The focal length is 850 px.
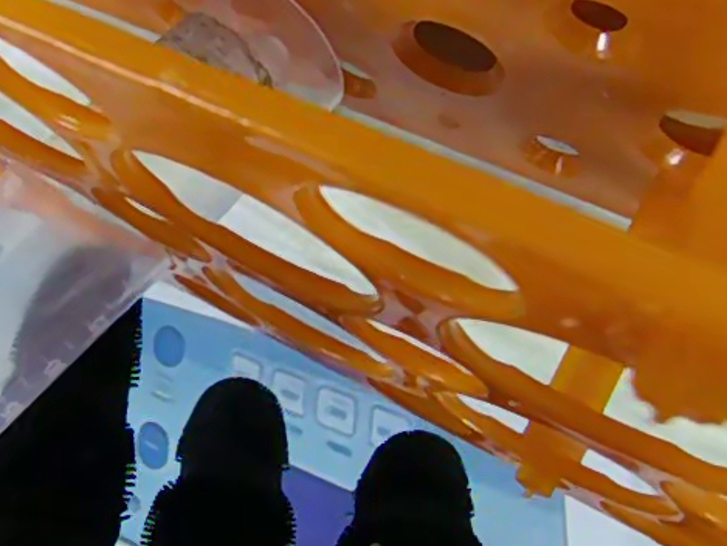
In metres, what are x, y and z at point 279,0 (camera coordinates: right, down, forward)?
(-0.014, -0.043, 0.136)

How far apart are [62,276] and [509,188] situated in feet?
0.269

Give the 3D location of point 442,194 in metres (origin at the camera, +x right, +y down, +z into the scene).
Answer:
(0.004, -0.005, 0.053)

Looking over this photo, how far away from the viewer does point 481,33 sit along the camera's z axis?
0.123 meters

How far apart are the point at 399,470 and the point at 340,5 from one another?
0.073 metres

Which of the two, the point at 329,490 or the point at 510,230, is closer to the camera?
the point at 510,230

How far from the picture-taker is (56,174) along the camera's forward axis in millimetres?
112

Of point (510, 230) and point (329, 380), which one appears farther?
point (329, 380)

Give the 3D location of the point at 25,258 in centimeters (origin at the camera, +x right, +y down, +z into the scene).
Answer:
(-4.8, -0.2, 11.5)

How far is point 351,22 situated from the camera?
135 mm

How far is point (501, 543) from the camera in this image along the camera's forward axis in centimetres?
58.1

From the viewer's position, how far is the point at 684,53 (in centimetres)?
11.0

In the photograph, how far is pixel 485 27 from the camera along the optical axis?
0.397ft

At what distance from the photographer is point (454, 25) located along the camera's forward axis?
4.87 inches

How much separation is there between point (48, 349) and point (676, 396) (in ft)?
0.277

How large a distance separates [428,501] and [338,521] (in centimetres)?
44.6

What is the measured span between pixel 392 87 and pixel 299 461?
0.457 metres

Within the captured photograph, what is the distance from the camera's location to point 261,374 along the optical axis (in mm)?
590

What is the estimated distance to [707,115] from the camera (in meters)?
0.119

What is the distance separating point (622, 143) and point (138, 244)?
0.232 ft
